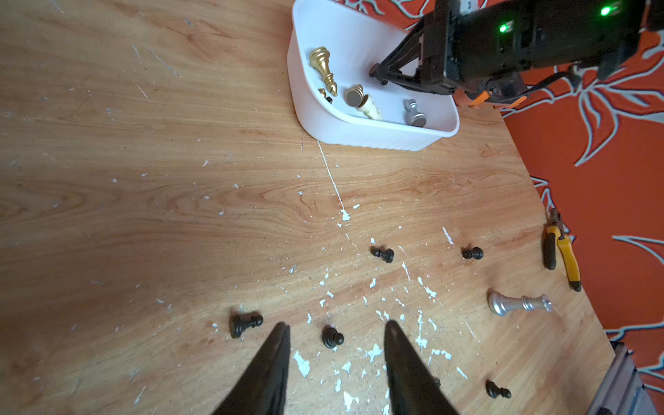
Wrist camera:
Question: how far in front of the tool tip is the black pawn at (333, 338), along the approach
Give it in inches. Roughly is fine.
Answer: 3 in ahead.

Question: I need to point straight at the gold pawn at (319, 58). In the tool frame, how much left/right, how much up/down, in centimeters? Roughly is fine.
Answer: Move the gripper 2 cm left and 11 cm up.

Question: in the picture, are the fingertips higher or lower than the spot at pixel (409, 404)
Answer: In the picture, the fingertips appear higher than the spot at pixel (409, 404).

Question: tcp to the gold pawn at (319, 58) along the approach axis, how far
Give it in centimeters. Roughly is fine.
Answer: Estimated 29 cm.

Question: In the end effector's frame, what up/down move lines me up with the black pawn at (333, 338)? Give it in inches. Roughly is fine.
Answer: Shift 4 in down.

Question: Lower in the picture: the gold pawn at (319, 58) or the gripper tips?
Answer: In the picture, the gripper tips appear lower than the gold pawn at (319, 58).

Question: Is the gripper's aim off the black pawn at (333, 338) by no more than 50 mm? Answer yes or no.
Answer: No.

